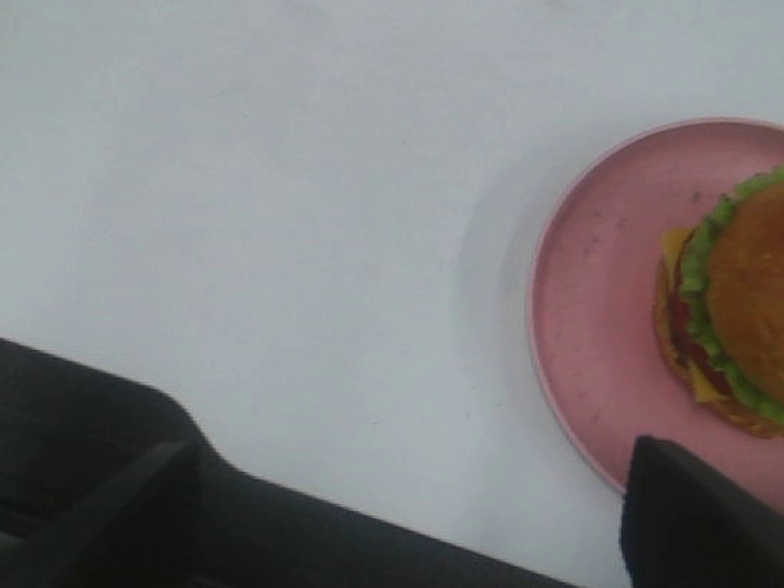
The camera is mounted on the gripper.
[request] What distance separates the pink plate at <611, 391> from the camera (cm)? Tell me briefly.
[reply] Approximately 35.6 centimeters.
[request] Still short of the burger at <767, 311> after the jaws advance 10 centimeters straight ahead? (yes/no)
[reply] yes
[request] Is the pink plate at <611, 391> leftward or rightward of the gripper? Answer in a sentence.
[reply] For the pink plate at <611, 391>, it's right.
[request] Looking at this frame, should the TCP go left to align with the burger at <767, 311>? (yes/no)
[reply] no
